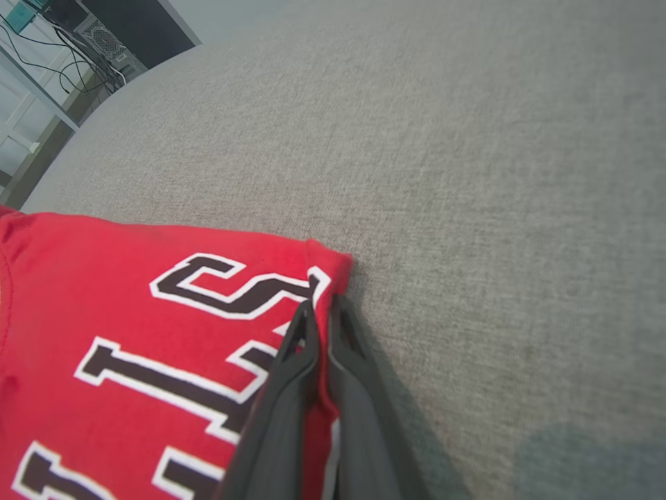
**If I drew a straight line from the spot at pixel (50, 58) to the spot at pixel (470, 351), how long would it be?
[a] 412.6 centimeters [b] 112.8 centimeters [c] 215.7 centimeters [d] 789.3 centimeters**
[c]

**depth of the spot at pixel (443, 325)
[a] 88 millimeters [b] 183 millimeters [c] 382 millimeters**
[a]

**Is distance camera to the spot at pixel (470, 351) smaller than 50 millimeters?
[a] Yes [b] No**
[b]

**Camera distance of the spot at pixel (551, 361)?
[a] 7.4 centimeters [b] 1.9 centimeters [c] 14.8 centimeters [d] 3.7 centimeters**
[a]

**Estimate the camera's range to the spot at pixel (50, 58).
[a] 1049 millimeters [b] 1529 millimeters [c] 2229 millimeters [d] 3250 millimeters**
[b]

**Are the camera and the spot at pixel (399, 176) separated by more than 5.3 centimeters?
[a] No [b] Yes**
[b]

